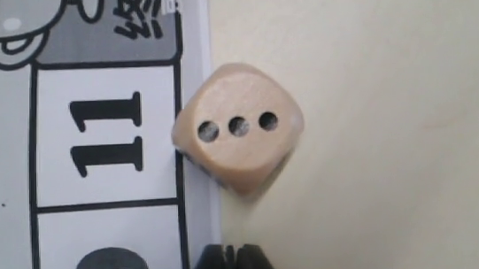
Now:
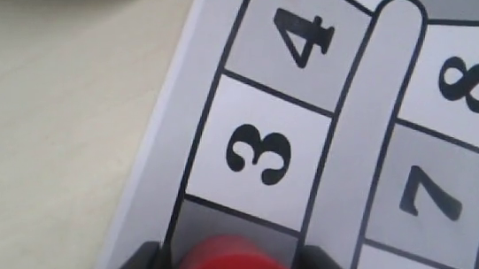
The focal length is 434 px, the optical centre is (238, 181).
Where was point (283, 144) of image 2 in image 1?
out of view
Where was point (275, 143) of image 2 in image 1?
out of view
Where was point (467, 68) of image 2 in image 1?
out of view
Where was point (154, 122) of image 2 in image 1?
out of view
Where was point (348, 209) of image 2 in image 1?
out of view
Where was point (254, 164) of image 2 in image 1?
out of view
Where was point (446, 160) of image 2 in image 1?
out of view
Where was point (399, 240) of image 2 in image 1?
out of view
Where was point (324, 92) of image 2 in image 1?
out of view
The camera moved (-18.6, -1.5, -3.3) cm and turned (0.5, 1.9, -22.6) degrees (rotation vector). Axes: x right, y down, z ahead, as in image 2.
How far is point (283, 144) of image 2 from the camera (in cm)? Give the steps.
In image 1: out of view, so can't triangulate
Depth: about 15.5 cm
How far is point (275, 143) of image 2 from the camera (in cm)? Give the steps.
In image 1: out of view, so can't triangulate
Depth: about 15.5 cm
